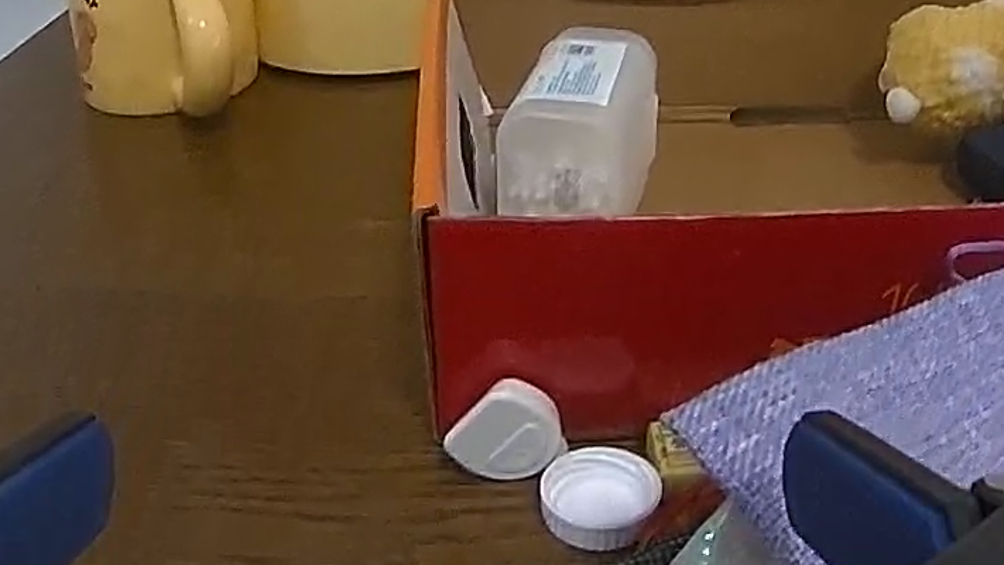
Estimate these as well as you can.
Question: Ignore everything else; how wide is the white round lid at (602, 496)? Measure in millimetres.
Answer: About 29 mm.

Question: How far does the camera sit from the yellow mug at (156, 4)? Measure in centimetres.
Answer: Around 47.5 cm.

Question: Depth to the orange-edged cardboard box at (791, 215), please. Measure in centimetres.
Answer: Approximately 24.3 cm.

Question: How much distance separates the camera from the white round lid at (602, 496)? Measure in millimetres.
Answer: I'd say 246 mm.

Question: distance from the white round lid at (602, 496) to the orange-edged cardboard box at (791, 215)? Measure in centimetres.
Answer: It comes to 8.2 cm.

